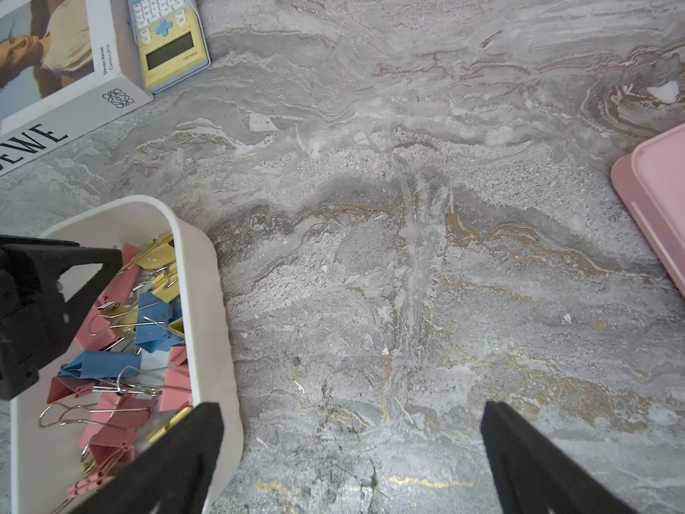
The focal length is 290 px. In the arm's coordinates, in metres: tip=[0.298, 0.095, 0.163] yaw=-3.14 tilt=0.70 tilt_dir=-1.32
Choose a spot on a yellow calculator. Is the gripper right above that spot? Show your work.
Yellow calculator: at (169, 44)
Going straight down, the gripper lands at: (392, 358)
Error right in the picture ~ -0.244 m
Error up in the picture ~ 0.315 m
Picture right, in the arm's axes = (cos(yaw), sin(yaw)) = (cos(-3.14), sin(-3.14)) = (-1.000, -0.002)
Picture up, in the arm's axes = (-sin(yaw), cos(yaw)) = (0.002, -1.000)
Move = error right * picture right + error up * picture up = -0.244 * (-1.000, -0.002) + 0.315 * (0.002, -1.000) = (0.245, -0.315) m
New position = tip + move = (0.298, 0.095) + (0.245, -0.315) = (0.543, -0.220) m
Distance to move = sqrt(0.245**2 + (-0.315)**2) = 0.399 m
Lined up (within 0.02 m)? 0.399 >= 0.02, so no
